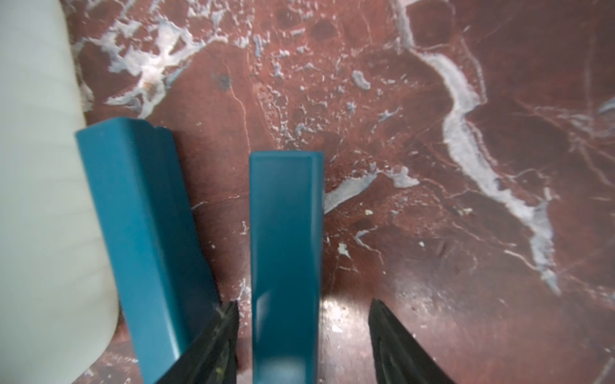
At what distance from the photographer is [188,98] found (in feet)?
0.375

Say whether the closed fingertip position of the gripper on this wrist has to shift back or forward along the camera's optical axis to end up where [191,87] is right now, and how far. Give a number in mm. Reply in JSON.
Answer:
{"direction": "forward", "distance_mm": 18}

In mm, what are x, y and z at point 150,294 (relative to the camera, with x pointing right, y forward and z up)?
(-65, 92, -42)

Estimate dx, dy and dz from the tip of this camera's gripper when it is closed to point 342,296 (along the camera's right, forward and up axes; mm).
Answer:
(20, 16, -1)

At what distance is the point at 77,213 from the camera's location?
0.359 ft

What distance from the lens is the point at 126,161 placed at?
0.289 feet

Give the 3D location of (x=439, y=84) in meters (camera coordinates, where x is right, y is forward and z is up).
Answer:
(0.060, 0.094, 0.043)

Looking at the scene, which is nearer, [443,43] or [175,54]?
[443,43]

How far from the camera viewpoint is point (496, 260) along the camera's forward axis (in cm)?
9.8

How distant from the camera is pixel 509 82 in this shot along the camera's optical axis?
0.090 metres

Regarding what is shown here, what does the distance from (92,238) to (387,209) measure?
0.508 feet

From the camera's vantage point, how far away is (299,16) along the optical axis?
10.1 centimetres

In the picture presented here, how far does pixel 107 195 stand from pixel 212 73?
0.071m

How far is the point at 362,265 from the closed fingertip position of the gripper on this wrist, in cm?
3.5

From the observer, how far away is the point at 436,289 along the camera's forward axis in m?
0.103

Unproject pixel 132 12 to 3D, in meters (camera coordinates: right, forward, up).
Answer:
(-0.090, 0.115, 0.088)

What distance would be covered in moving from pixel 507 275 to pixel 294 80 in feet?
0.425

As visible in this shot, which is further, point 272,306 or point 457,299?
point 457,299

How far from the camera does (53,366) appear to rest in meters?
0.094

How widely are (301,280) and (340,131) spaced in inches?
2.54

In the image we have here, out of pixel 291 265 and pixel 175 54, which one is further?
pixel 175 54

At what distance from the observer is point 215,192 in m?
0.117

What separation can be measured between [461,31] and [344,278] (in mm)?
116

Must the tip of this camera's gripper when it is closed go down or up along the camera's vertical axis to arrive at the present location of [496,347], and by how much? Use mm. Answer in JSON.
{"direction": "down", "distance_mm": 19}

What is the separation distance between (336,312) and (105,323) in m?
0.129
